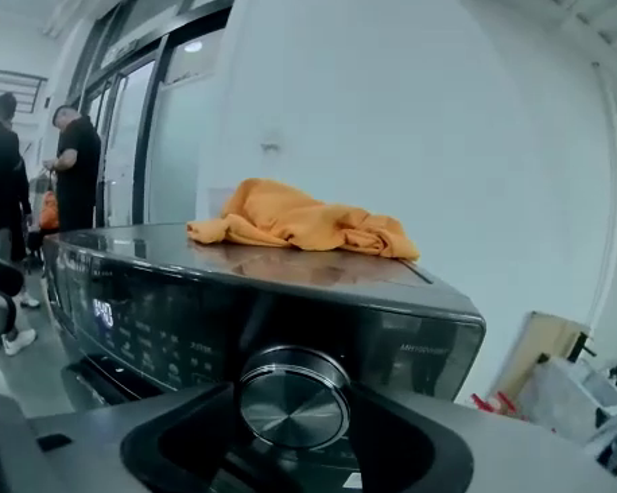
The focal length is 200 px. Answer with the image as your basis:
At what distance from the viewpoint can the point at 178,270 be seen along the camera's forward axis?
10.8 cm

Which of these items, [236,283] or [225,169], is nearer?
[236,283]

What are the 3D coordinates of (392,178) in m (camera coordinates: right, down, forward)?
(0.331, -0.274, 0.786)

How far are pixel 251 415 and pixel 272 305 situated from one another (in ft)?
0.202

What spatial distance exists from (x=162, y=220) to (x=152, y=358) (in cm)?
177.7

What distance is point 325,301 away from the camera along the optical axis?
9.8 centimetres

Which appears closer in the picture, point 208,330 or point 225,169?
point 208,330

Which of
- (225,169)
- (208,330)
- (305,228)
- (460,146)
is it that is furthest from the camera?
(225,169)

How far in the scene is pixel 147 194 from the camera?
148.0cm

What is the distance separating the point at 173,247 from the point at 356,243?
225 millimetres

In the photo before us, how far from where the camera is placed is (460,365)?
0.092m

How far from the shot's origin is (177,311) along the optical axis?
0.107 m

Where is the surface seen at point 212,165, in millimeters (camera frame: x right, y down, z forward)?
(-469, -423, 947)

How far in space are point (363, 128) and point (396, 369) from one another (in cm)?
90.1

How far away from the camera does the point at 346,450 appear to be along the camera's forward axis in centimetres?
9.9

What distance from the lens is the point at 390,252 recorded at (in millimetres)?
279

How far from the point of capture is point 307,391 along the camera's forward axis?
80 millimetres

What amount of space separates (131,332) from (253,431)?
121mm

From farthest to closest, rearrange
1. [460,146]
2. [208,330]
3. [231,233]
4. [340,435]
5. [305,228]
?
[460,146] → [305,228] → [231,233] → [208,330] → [340,435]

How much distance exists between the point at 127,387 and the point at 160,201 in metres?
1.771

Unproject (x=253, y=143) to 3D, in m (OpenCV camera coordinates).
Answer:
(-0.240, -0.481, 0.894)

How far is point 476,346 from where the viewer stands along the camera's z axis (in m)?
0.091

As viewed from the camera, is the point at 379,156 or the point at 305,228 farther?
the point at 379,156
